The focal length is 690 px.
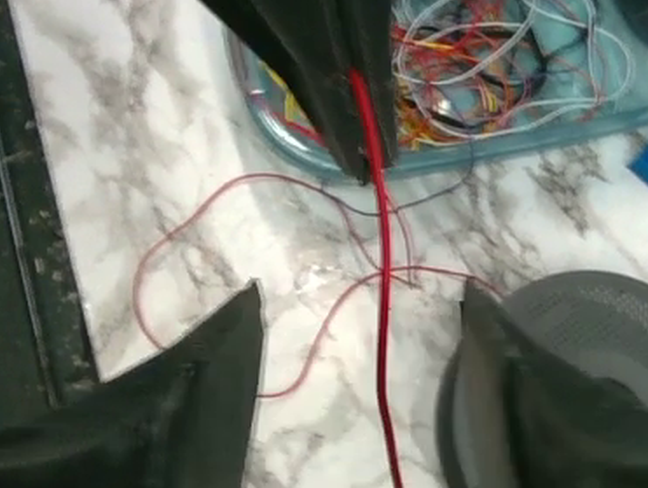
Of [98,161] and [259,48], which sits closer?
[259,48]

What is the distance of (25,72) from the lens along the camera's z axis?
0.570 m

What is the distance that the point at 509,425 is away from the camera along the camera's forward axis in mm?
85

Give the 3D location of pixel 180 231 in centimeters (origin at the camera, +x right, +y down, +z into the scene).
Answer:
(-10.6, -1.0, 52.8)

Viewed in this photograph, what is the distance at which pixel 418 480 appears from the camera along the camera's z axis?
474 mm

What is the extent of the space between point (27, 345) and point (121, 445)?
1.519ft

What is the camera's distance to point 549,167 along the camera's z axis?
557mm

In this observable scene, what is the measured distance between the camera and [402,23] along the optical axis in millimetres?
587

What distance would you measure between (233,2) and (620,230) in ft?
1.549

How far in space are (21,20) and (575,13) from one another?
48.2 cm

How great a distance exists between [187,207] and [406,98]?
19.1 cm

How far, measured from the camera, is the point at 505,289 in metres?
0.521

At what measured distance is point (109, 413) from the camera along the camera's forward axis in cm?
8.7

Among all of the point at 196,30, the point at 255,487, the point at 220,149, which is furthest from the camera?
the point at 196,30

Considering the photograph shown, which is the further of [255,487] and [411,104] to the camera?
[411,104]

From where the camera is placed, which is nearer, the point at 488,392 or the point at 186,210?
the point at 488,392

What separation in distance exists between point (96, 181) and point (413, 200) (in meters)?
0.244

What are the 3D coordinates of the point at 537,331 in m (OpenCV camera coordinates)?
(0.140, 0.057, 0.442)

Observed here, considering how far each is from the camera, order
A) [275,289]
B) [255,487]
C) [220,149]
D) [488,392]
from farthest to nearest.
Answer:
[220,149] > [275,289] > [255,487] > [488,392]

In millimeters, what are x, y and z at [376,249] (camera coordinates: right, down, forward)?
(41, 4, 528)

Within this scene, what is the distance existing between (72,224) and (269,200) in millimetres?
146

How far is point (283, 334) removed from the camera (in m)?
0.504

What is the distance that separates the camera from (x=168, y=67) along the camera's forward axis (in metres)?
0.573
